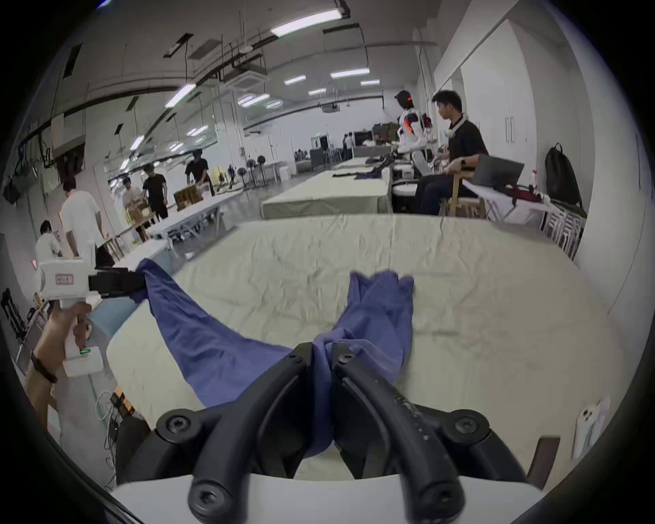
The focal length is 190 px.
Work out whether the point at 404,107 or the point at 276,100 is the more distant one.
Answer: the point at 276,100
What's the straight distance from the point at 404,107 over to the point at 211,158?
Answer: 8.32 metres
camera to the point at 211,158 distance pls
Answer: 6.68 metres
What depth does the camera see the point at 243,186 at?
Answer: 6.67 metres
